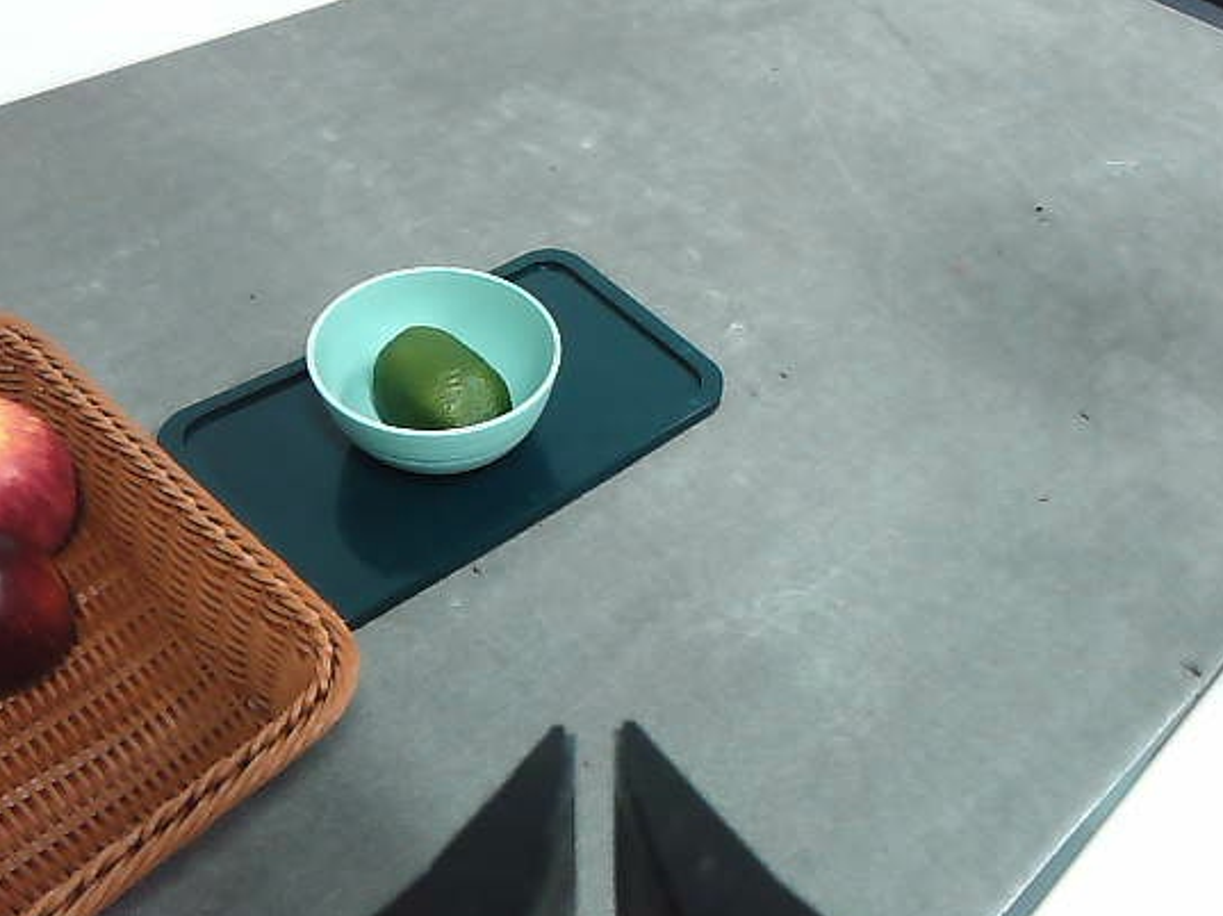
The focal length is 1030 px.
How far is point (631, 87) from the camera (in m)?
0.764
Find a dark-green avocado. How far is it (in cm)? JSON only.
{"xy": [440, 381], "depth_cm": 48.7}
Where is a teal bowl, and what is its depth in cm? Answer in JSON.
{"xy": [354, 326], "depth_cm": 50.9}
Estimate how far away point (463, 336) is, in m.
0.528
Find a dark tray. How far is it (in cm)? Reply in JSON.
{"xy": [625, 390], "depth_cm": 55.6}
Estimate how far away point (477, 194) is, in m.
0.671
